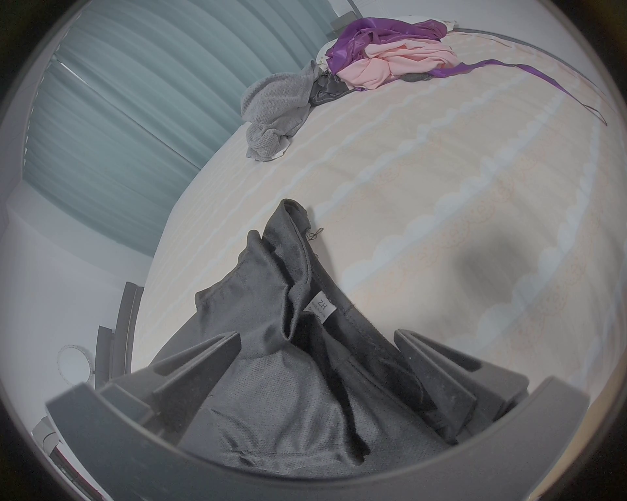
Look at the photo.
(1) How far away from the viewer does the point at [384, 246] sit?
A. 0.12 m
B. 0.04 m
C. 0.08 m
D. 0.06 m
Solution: A. 0.12 m
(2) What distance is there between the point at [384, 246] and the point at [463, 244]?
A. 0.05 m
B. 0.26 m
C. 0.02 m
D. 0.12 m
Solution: A. 0.05 m
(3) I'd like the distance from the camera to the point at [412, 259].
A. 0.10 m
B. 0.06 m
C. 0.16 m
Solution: A. 0.10 m
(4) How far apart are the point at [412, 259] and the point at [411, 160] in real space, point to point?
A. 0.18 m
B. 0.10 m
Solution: B. 0.10 m
